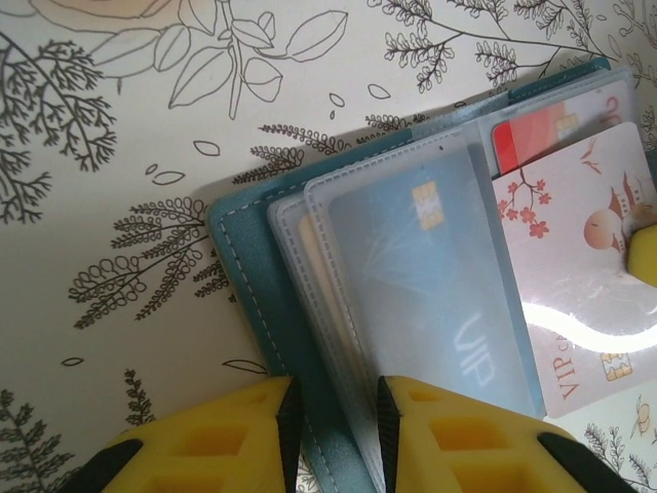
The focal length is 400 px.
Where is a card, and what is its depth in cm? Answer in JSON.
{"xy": [528, 138], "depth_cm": 11.8}
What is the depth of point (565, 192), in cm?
12.1
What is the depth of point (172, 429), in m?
0.067
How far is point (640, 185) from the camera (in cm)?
12.7
